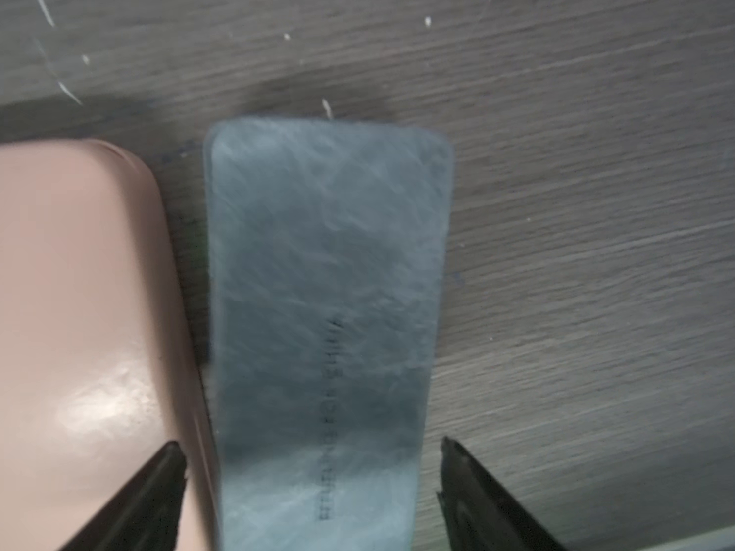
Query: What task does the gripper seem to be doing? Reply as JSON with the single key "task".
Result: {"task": "reaching to grasp the blue-grey rectangular object"}
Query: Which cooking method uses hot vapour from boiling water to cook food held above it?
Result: Steaming
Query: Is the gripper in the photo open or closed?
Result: Open
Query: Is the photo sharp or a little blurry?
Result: A little blurry
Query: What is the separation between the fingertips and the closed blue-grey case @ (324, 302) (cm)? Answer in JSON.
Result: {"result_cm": 4.3}
